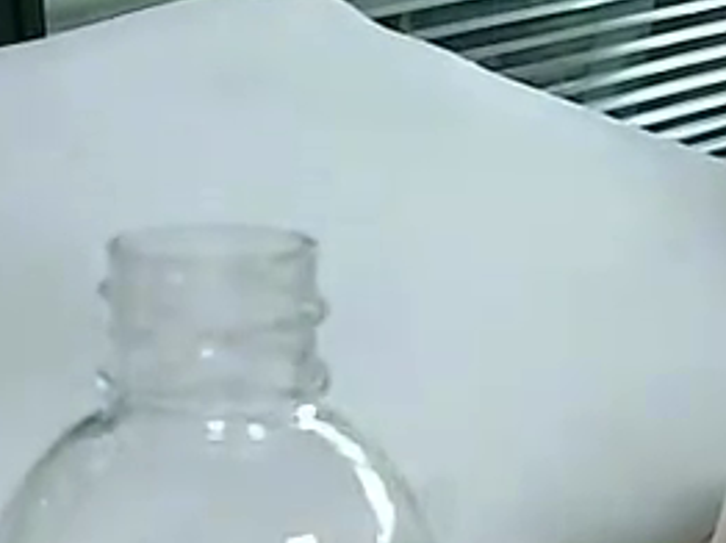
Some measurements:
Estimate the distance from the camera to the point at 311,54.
678 mm
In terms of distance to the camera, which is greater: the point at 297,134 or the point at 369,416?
the point at 297,134
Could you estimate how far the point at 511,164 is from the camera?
564 mm
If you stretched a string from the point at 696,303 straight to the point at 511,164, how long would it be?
129 mm
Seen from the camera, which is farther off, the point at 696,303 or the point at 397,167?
the point at 397,167
